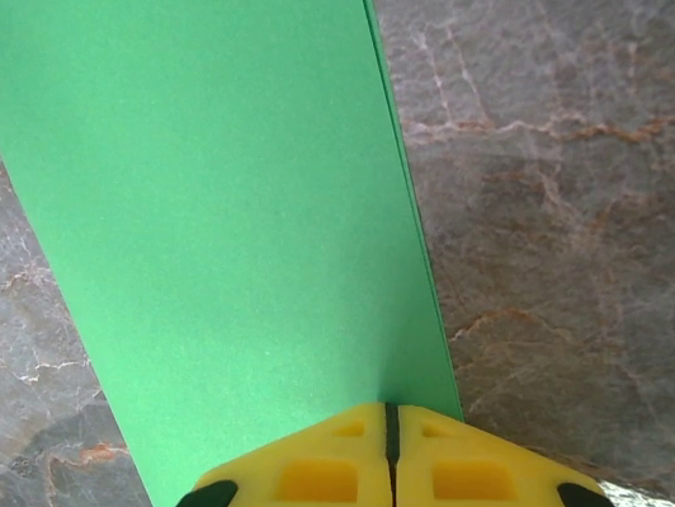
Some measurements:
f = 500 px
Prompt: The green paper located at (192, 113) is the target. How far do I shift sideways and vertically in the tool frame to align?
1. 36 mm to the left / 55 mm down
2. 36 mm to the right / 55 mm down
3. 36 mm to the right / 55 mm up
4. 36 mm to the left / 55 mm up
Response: 4

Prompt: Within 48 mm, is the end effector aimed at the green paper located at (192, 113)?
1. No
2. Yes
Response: 1

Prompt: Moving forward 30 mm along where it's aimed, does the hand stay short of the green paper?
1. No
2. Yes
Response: 1

